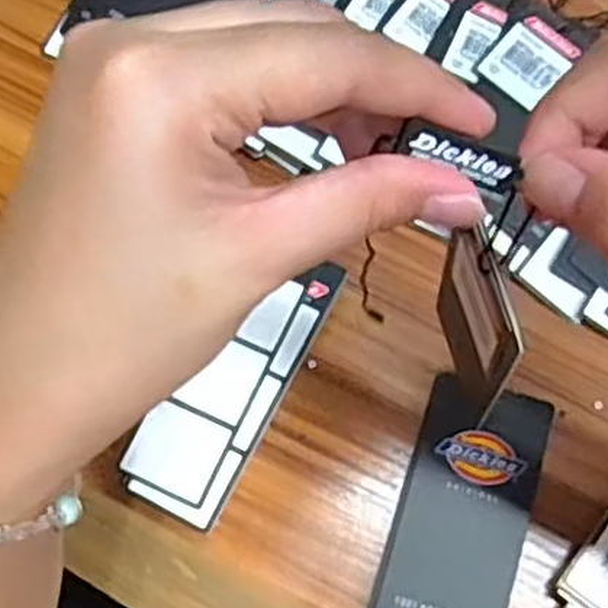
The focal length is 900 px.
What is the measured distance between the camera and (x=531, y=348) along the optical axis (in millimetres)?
388

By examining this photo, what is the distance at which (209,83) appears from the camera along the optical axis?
16.2cm

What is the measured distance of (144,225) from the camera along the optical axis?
0.554 ft

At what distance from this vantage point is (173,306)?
17.6 cm

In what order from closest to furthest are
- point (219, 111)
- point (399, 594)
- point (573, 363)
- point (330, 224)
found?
point (219, 111) < point (330, 224) < point (399, 594) < point (573, 363)

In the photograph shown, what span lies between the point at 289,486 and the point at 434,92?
231 mm

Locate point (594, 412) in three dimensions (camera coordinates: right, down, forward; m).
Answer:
(0.124, 0.047, 0.383)

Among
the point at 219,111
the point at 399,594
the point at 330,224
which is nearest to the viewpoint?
the point at 219,111

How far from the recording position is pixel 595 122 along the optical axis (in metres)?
0.193

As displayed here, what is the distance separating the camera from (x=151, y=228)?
0.169 m

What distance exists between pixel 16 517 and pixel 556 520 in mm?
246

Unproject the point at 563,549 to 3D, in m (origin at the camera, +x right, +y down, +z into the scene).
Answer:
(0.106, 0.100, 0.365)

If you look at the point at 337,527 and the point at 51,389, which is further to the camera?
the point at 337,527

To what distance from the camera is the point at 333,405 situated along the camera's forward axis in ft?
1.277

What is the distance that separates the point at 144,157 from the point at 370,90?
46 mm

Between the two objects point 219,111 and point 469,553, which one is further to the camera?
point 469,553

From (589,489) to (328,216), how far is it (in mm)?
240

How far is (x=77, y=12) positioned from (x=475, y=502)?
0.993 feet

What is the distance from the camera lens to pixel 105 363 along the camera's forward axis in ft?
0.579

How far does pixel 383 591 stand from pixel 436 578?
0.070 ft

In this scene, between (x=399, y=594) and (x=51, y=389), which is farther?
(x=399, y=594)

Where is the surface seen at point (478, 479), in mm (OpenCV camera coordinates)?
(71, 71, 365)

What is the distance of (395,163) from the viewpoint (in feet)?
0.617
